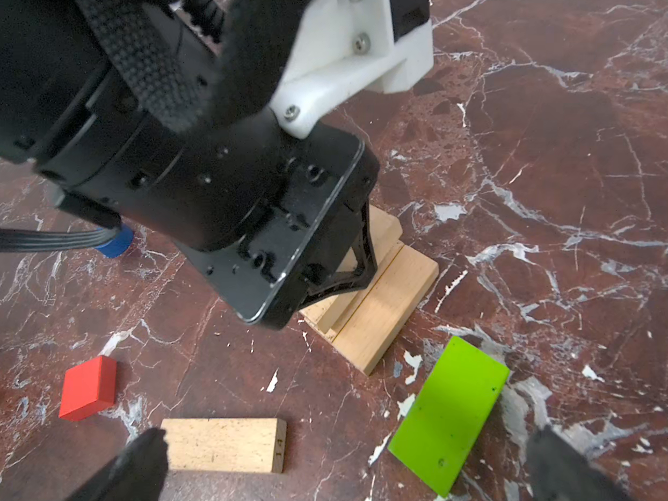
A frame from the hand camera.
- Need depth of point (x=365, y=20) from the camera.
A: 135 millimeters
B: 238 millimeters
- A
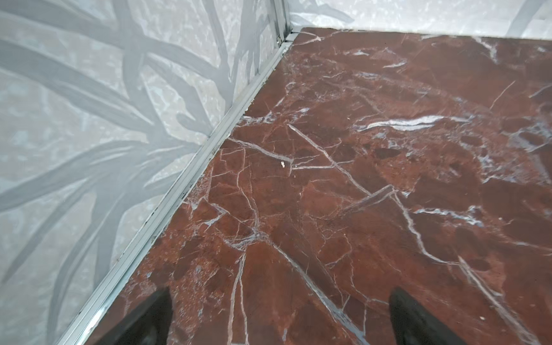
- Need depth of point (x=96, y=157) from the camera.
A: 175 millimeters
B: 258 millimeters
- B
